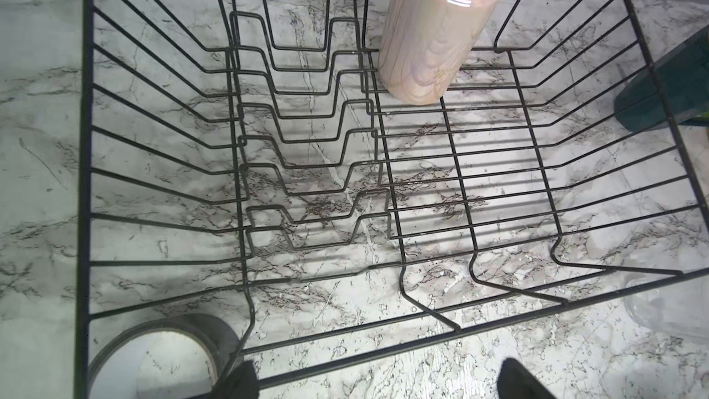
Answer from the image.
**Question:** quick one: wrist camera frame, up or down for the fingers to point at the teal mug
Answer in a sentence.
**Answer:** It's up.

**Question:** How far must the end effector move forward until its tips are level with the teal mug? Answer in a sentence.
**Answer:** The teal mug is 26.9 cm ahead.

**Question:** is the teal mug on the gripper's right side
**Answer:** Yes

